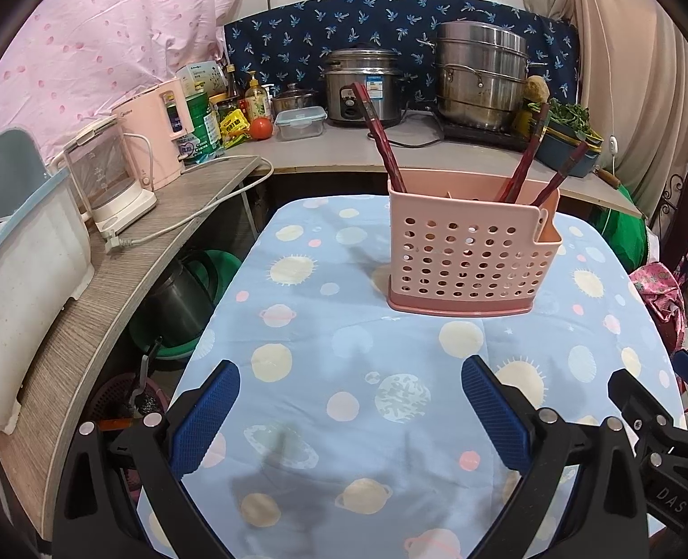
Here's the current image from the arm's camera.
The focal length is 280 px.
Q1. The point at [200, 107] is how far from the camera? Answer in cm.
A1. 55.8 centimeters

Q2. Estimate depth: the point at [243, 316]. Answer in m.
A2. 0.323 meters

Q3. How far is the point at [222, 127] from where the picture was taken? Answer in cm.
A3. 76.9 centimeters

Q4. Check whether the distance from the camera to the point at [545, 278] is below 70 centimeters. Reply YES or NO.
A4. YES

